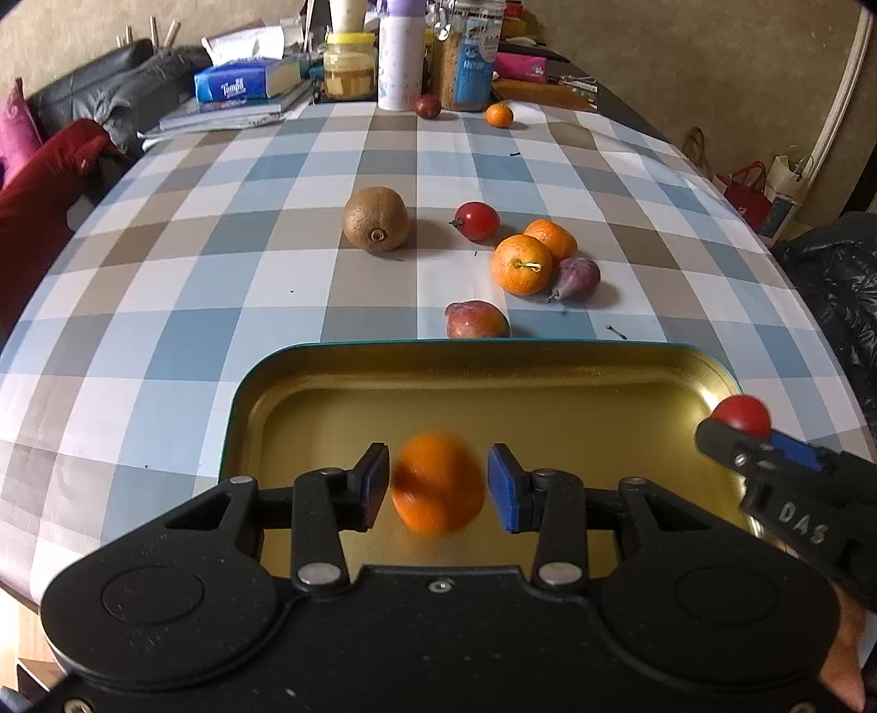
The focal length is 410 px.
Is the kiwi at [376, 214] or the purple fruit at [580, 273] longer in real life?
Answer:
kiwi
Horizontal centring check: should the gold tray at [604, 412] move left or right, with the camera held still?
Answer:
left
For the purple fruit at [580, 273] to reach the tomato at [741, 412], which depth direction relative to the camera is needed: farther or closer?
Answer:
closer
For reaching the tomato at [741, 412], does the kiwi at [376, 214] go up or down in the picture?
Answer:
down
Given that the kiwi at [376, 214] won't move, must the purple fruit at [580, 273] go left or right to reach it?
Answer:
left
